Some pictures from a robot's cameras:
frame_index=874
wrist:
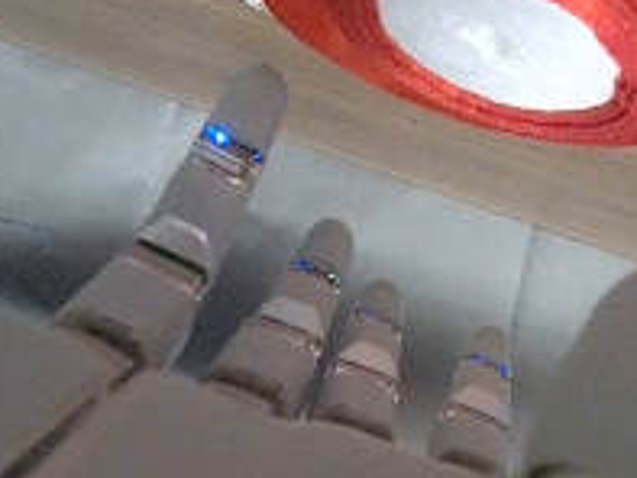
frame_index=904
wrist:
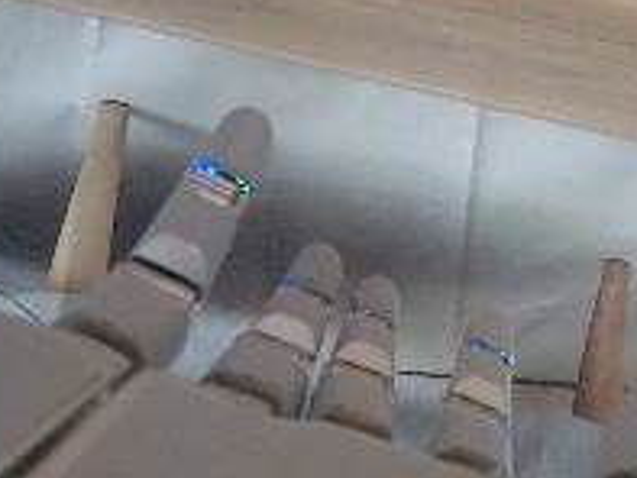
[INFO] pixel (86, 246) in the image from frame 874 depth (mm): 507
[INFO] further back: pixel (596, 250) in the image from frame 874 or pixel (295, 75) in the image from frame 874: pixel (596, 250) in the image from frame 874
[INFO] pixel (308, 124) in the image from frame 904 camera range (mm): 475
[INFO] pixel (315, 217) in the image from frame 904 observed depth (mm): 470
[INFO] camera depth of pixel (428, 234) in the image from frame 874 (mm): 467
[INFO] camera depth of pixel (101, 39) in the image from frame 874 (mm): 439
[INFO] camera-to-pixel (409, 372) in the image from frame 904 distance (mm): 459
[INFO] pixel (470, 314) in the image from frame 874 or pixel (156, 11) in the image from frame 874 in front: pixel (156, 11) in the image from frame 874
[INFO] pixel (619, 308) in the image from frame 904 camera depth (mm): 443
